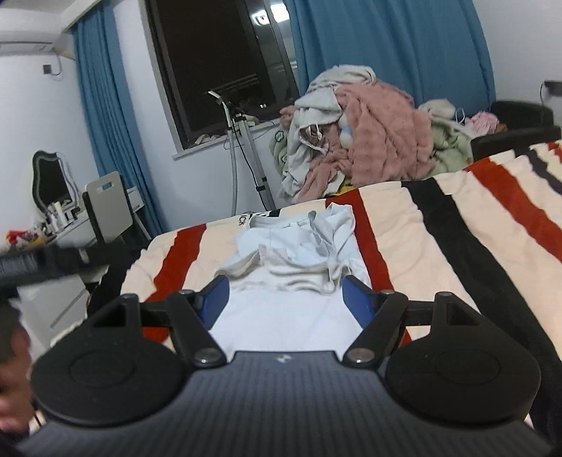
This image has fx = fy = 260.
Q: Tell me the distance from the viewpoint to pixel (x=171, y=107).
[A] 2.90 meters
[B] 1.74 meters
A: [B] 1.74 meters
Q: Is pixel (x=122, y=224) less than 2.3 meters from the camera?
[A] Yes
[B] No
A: [A] Yes
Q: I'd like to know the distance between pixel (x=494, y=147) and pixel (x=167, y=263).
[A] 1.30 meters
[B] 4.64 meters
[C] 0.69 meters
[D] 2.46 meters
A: [A] 1.30 meters
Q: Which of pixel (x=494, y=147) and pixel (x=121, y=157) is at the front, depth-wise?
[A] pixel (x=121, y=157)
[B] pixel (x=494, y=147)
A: [B] pixel (x=494, y=147)
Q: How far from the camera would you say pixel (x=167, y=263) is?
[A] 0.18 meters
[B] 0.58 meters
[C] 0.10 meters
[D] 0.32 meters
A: [B] 0.58 meters
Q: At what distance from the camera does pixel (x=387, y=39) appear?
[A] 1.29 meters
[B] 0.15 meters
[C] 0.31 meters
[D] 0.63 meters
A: [A] 1.29 meters
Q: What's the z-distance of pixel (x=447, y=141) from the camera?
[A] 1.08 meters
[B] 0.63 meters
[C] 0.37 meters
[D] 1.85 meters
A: [A] 1.08 meters
